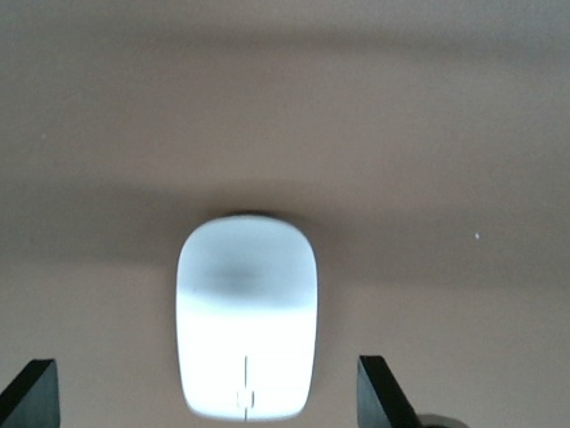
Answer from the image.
* **vertical fingertip jog to the white mouse at x=248, y=267 in wrist frame:** Up by 0.8 inches
* **the white mouse at x=248, y=267 lateral displacement relative to the gripper:** Right by 0.5 inches
* **distance camera to the white mouse at x=248, y=267:** 8.1 inches
